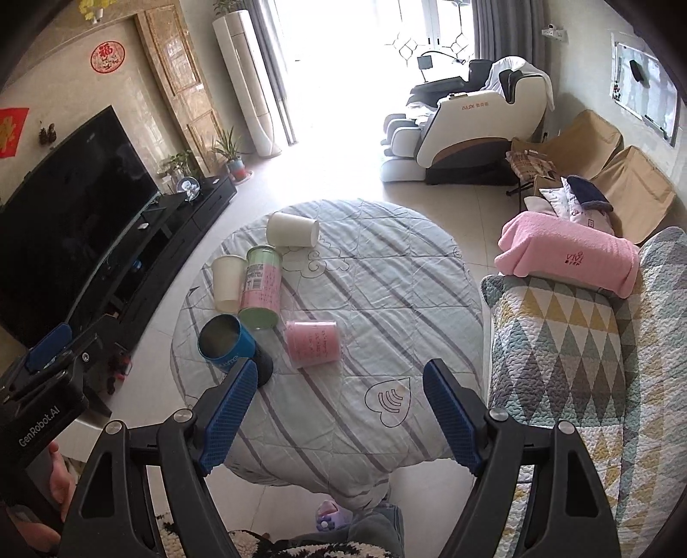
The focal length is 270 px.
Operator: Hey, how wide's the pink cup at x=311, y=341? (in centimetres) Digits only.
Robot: 6.8
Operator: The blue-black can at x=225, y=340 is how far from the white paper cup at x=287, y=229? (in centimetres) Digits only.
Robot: 24.5
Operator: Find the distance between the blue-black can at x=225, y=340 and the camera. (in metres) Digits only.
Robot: 0.319
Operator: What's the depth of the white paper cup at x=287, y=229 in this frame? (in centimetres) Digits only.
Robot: 47.7
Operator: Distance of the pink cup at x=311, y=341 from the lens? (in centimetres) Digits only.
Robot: 33.7
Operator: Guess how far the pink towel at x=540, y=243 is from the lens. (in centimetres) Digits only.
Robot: 64.3
